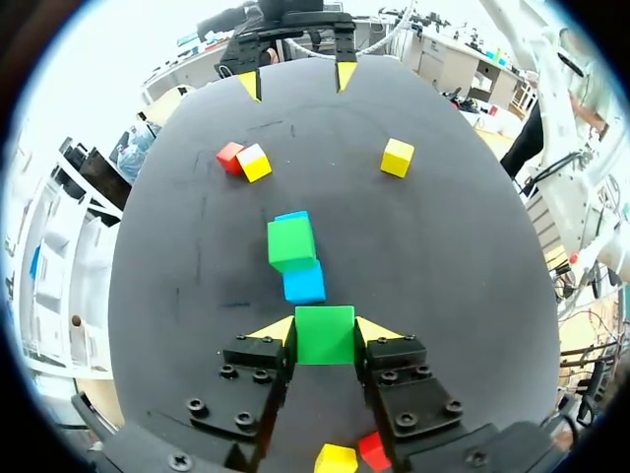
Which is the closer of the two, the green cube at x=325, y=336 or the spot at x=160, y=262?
The green cube at x=325, y=336.
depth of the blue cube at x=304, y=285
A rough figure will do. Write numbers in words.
Six inches.
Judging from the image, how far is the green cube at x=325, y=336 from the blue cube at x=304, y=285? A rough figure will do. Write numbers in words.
Three inches.
